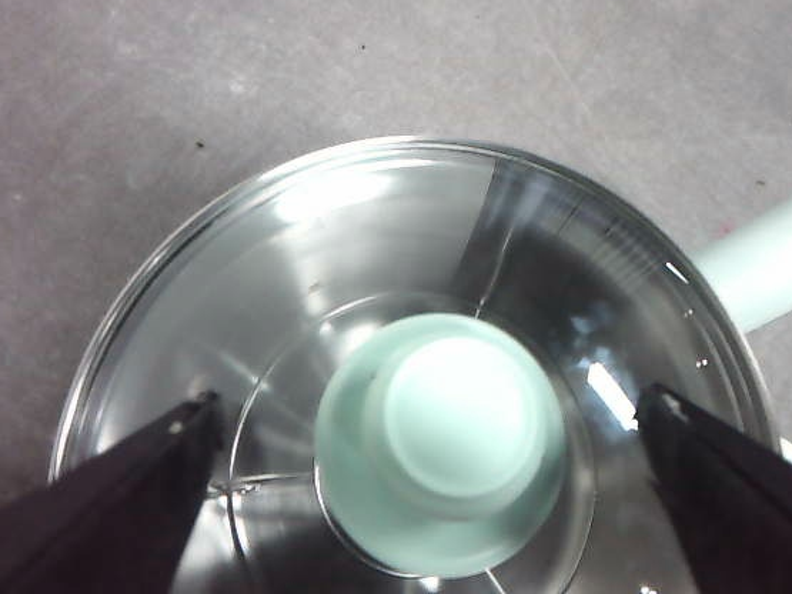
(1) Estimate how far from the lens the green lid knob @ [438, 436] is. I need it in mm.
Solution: 104 mm or so.
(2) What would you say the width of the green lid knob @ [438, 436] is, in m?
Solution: Just about 0.047 m.
